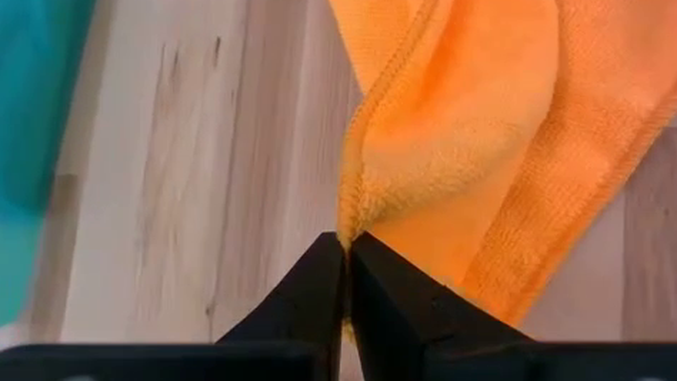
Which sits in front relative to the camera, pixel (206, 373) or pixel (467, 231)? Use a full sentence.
Comparing pixel (206, 373) with pixel (467, 231), the nearer to the camera is pixel (206, 373).
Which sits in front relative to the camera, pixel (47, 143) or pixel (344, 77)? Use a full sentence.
Comparing pixel (47, 143) with pixel (344, 77), the nearer to the camera is pixel (344, 77).
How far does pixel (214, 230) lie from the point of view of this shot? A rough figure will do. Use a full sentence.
From the viewpoint of this photo, pixel (214, 230) is 22 cm away.
